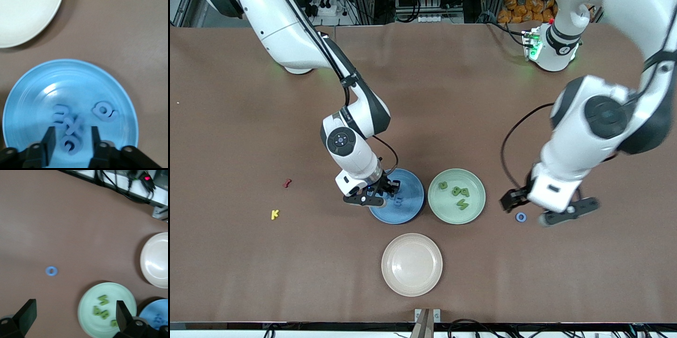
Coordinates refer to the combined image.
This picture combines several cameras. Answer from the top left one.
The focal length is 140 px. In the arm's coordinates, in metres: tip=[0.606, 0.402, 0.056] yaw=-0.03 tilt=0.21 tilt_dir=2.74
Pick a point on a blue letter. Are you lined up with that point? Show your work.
Blue letter: pixel (73, 125)
Where the gripper would land: (80, 121)
Offset right in the image ≈ -0.011 m
Offset up in the image ≈ -0.006 m
Image right, in the arm's axes = (cos(yaw), sin(yaw)) = (cos(-0.03), sin(-0.03)) = (1.000, -0.030)
Image up, in the arm's axes = (-sin(yaw), cos(yaw)) = (0.030, 1.000)
Move = offset right × image right + offset up × image up = -0.011 × (1.000, -0.030) + (-0.006) × (0.030, 1.000) = (-0.011, -0.006) m
Target = tip + move = (0.606, 0.402) + (-0.011, -0.006) = (0.595, 0.396) m
Distance to move = √((-0.011)² + (-0.006)²) = 0.013 m
Lined up (within 0.02 m)? 0.013 < 0.02, so yes
